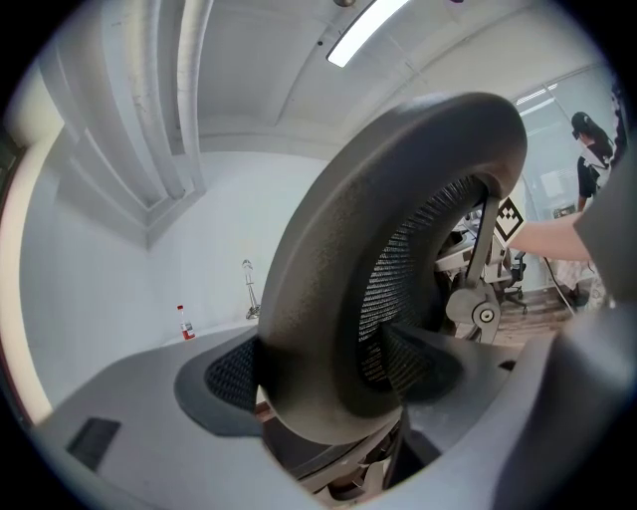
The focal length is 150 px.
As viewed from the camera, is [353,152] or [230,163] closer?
[353,152]

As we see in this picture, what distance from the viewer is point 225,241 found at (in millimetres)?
1144

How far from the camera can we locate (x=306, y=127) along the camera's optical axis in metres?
2.096

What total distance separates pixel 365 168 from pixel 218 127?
247.3 cm

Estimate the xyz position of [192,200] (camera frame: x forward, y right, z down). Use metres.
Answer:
(1.053, -1.144, -0.463)

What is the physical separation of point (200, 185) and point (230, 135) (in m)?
1.065

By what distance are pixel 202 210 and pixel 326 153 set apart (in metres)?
2.076

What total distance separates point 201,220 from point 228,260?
0.429m

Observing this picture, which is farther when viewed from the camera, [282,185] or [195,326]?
[282,185]

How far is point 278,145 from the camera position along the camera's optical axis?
1.807 meters

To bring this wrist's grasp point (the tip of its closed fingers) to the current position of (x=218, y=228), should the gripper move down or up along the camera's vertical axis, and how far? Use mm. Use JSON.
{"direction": "up", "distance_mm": 261}

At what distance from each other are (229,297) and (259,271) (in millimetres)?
325

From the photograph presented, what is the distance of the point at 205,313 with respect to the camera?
947mm

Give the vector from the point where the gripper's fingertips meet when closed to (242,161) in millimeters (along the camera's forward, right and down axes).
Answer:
(1247, -855, -1028)

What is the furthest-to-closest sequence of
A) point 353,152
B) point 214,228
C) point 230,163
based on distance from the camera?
point 230,163
point 214,228
point 353,152

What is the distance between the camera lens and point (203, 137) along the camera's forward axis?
1.288 m

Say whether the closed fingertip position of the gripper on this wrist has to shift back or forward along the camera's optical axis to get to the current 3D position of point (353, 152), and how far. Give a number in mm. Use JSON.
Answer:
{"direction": "back", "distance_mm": 45}

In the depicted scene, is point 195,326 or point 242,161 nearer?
point 195,326

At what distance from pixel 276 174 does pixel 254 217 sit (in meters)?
0.594

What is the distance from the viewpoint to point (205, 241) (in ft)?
3.479

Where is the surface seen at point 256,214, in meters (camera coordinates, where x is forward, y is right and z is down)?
(1.324, -0.613, -0.359)

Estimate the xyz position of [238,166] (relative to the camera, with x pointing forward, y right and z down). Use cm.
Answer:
(132.5, -86.7, -89.7)

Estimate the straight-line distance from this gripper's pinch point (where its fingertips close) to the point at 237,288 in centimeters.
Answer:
124.1

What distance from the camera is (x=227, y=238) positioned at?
1.156m

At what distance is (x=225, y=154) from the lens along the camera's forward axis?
4.187ft

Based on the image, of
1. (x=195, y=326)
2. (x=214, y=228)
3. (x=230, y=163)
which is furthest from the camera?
(x=230, y=163)

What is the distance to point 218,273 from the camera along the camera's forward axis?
41.97 inches
